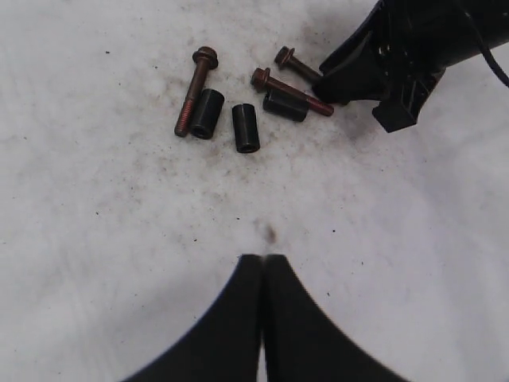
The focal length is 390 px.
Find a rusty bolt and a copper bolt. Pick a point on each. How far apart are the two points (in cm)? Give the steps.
Rusty bolt: pixel (285, 59), depth ≈ 32.5 cm
Copper bolt: pixel (205, 56), depth ≈ 30.0 cm
Difference in the image plane ≈ 6.3 cm
Depth difference = 32.5 - 30.0 = 2.5 cm
Distance = √(difference in the image plane² + depth difference²) = √(6.3² + 2.5²) = 6.8 cm
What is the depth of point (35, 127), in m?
0.252
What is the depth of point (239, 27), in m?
0.339
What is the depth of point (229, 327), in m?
0.077
